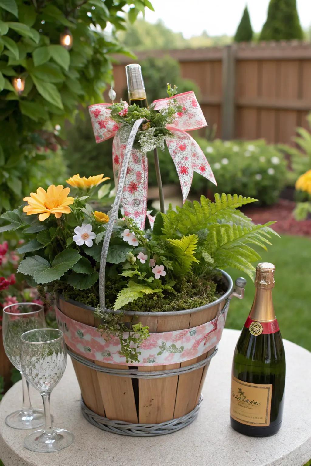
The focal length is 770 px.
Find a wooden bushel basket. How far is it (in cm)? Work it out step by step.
Location: (146, 390)
Edges: (87, 406), (241, 297)
Apparent span = sqrt((241 - 87)**2 + (406 - 297)**2) = 189 px
Physical span ~ 33.7 cm
Distance from the camera = focal length * physical span / apparent span = 770 * 33.7 / 189 = 137.3 cm
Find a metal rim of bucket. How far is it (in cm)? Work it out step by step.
Location: (163, 313)
Edges: (59, 306), (229, 296)
Apparent span = sqrt((229 - 59)**2 + (306 - 296)**2) = 170 px
Physical span ~ 29.8 cm
Distance from the camera = focal length * physical span / apparent span = 770 * 29.8 / 170 = 135.0 cm
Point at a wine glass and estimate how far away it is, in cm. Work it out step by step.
Location: (45, 380)
Edges: (41, 328), (49, 450)
Apparent span = sqrt((49 - 41)**2 + (450 - 328)**2) = 122 px
Physical span ~ 20.9 cm
Distance from the camera = focal length * physical span / apparent span = 770 * 20.9 / 122 = 131.9 cm
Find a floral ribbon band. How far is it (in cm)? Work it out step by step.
Location: (149, 346)
Edges: (66, 342), (219, 340)
Apparent span = sqrt((219 - 66)**2 + (342 - 340)**2) = 153 px
Physical span ~ 26.5 cm
Distance from the camera = focal length * physical span / apparent span = 770 * 26.5 / 153 = 133.4 cm
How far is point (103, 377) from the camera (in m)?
1.357
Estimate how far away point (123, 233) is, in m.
1.325
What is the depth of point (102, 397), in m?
1.384
